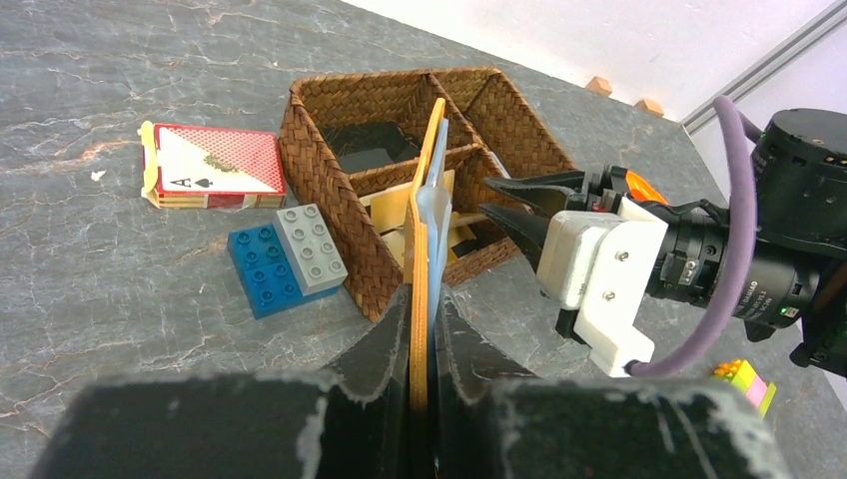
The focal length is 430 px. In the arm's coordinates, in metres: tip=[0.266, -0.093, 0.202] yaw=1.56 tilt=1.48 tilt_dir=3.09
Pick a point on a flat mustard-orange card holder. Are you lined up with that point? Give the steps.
Flat mustard-orange card holder: at (420, 210)
Where the gripper would land if it went straight down: (305, 410)
Gap right in the image ≈ -0.013 m (as if seen from straight overhead; perspective puts the point's pixel right of the landing spot)
Gap up in the image ≈ 0.016 m
Image right, in the arm's axes = (cos(yaw), sin(yaw)) = (cos(1.56), sin(1.56)) = (0.011, 1.000)
Image up, in the arm's axes = (-sin(yaw), cos(yaw)) = (-1.000, 0.011)
Move = gap right × image right + gap up × image up = -0.013 × (0.011, 1.000) + 0.016 × (-1.000, 0.011) = (-0.016, -0.013) m
Target = tip + move = (0.266, -0.093) + (-0.016, -0.013) = (0.250, -0.106) m
Distance to move = √((-0.016)² + (-0.013)²) = 0.021 m
Lined up (within 0.02 m)? 0.021 ≥ 0.02, so no
